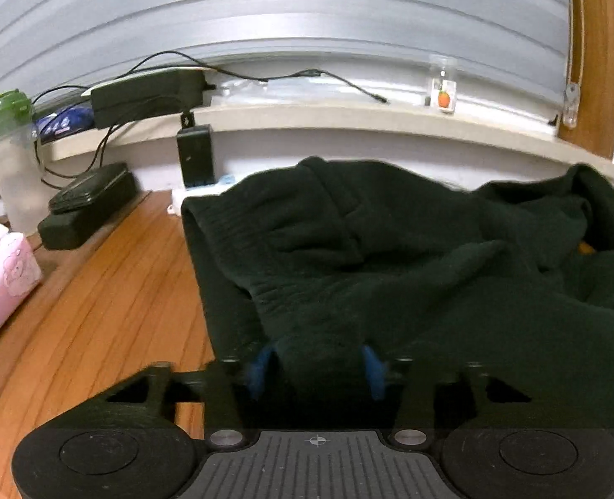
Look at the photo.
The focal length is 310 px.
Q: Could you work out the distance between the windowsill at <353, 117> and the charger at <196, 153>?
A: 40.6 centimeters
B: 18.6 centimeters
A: B: 18.6 centimeters
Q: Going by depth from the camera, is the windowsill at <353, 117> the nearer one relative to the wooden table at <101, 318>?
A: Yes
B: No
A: B: No
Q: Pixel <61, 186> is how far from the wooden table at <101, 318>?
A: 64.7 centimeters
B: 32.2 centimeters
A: B: 32.2 centimeters
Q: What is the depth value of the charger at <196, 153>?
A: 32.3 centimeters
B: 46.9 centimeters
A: A: 32.3 centimeters
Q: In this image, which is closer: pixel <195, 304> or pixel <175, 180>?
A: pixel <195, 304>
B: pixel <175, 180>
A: A: pixel <195, 304>
